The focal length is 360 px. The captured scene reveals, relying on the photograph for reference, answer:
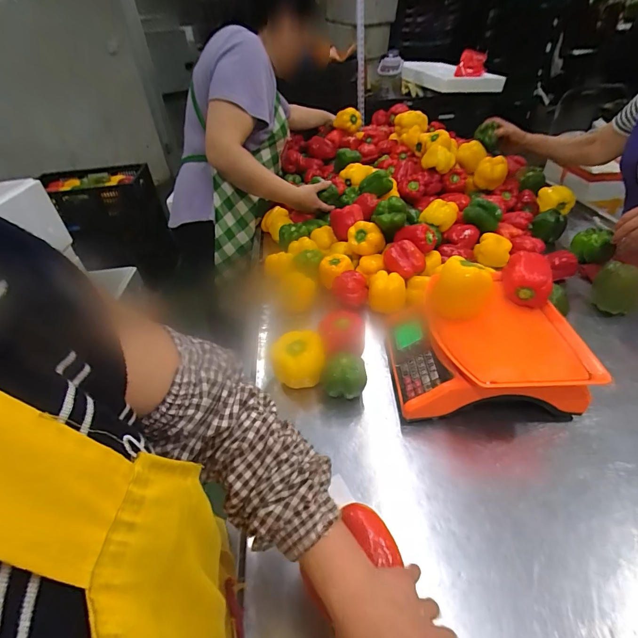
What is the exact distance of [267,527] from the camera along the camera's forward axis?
11.76 inches

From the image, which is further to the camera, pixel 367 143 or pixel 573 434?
pixel 367 143

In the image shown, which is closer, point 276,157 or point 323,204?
point 323,204

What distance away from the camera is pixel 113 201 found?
7.884ft

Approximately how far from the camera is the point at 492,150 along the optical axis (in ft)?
4.418

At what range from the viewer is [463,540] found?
0.472 metres

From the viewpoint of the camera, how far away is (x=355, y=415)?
62.9 centimetres

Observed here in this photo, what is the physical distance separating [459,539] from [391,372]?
293 mm

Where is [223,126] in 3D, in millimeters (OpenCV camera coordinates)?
(-270, -545, 1023)

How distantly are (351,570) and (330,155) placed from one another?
178.1 cm

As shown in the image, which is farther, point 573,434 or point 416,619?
point 573,434

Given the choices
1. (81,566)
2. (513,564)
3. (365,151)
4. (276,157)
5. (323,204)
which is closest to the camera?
(81,566)

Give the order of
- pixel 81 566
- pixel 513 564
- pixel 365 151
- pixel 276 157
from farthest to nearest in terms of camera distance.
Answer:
pixel 365 151
pixel 276 157
pixel 513 564
pixel 81 566

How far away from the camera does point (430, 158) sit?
1206 millimetres

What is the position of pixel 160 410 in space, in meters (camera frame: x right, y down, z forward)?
(-0.121, 0.070, 0.276)

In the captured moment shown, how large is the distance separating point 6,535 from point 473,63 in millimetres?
2808

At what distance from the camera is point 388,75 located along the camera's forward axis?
2371 millimetres

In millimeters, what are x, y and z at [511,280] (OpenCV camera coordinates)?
(343, -68, 643)

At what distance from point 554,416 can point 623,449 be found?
0.323ft

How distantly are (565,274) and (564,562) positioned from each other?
2.228 feet

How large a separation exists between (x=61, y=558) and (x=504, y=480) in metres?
0.553

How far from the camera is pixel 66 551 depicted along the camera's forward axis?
0.510 feet

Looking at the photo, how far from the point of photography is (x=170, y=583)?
0.197 metres
